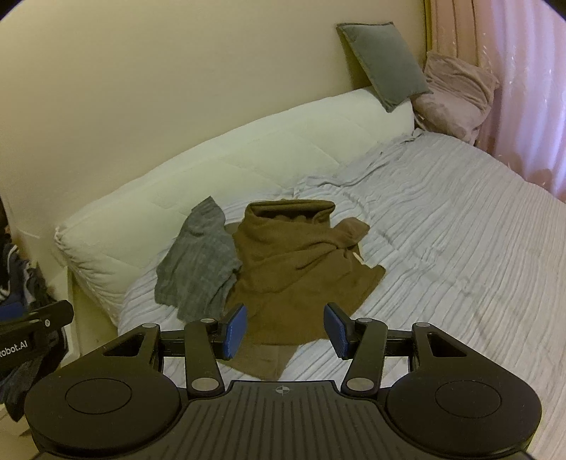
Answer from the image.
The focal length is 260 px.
### Which sits closer to the camera, the ribbed pale-grey cover at (442,248) or the grey garment at (197,265), in this frame? Answer in a sentence.
The nearer one is the grey garment.

### Give me the range from the camera to the brown garment at (300,262). Answer in a sentence.
The camera is 463 mm from the brown garment at (300,262).

### How far from the camera would you say the spot at (298,267) is? Tell me briefly.
Approximately 461 mm.

### How far from the camera would you say the spot at (136,85) is? Tell me briefly.
Looks like 569 mm.

### What's the distance from my viewpoint to the spot at (361,261)? Answer in a sentence.
It's 557 mm away.

### Which is closer: the spot at (454,304), the spot at (117,264)? Tell me briefly.
The spot at (454,304), by the look of it.

### From the brown garment at (300,262), how far is the ribbed pale-grey cover at (442,248)? Answer in a sentence.
They're about 402 mm apart.

### For this image, determine the depth of the spot at (194,289). Answer in a sentence.
It's about 424 mm away.

